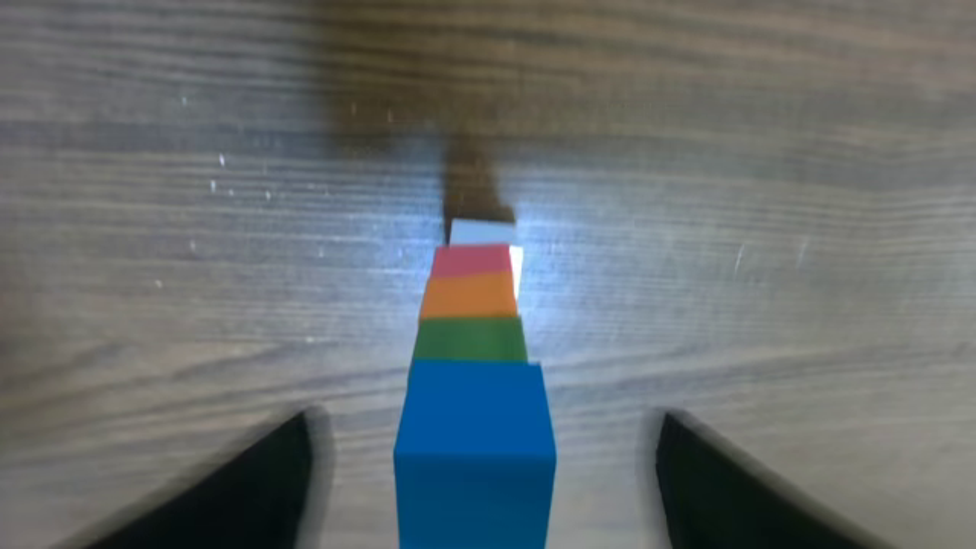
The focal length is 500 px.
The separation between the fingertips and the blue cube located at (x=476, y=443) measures 1.4 centimeters.
